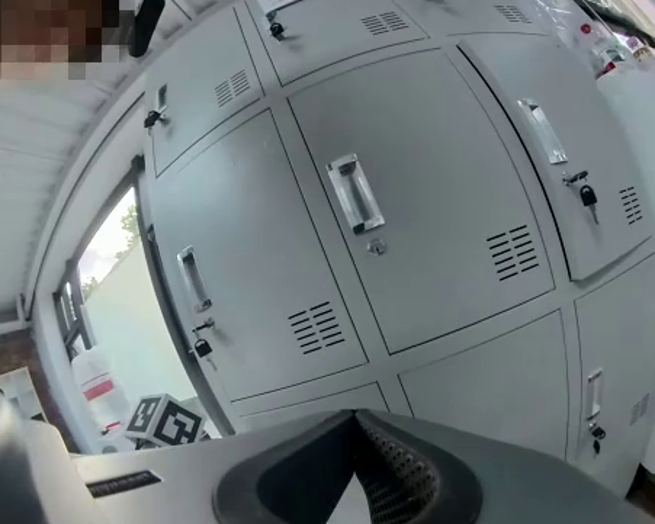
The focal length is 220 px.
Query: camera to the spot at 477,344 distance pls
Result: It's about 23.7 centimeters away.
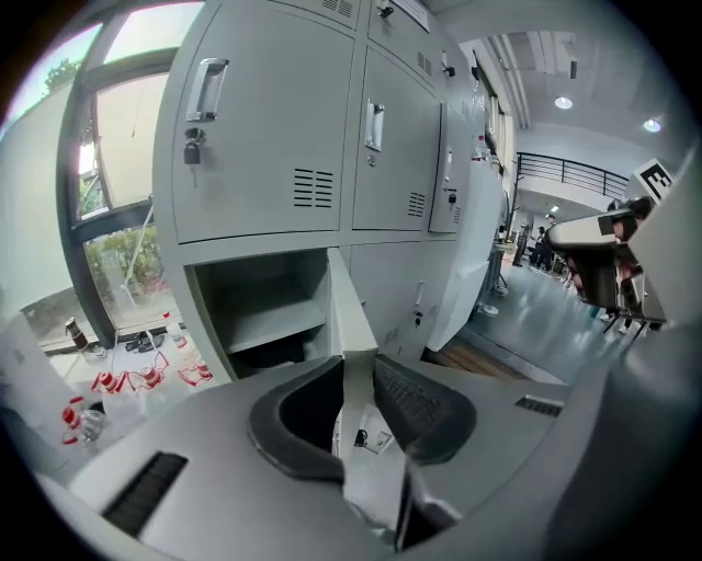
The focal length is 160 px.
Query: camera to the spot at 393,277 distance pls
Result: It's about 45.8 centimeters away.
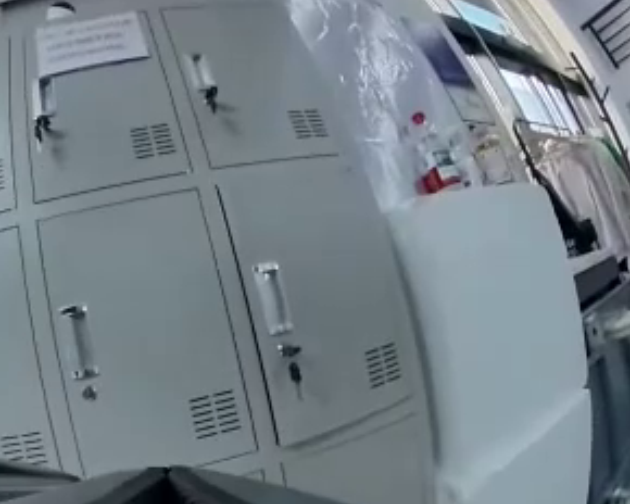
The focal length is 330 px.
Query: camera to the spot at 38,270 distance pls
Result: It's about 35.6 centimeters away.
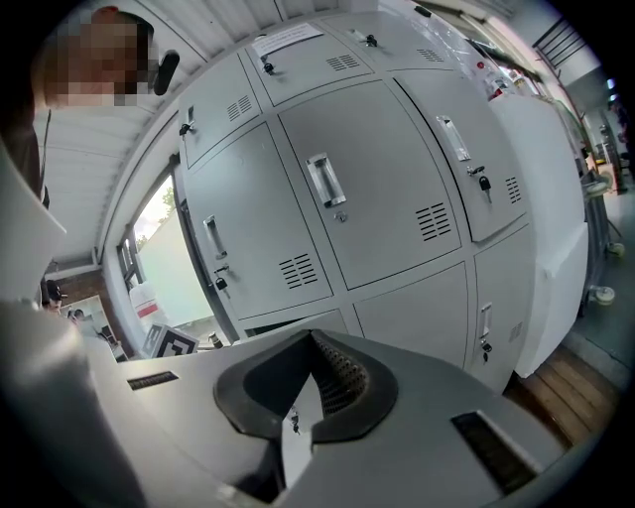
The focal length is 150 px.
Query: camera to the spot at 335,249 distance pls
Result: It's about 28.6 centimeters away.
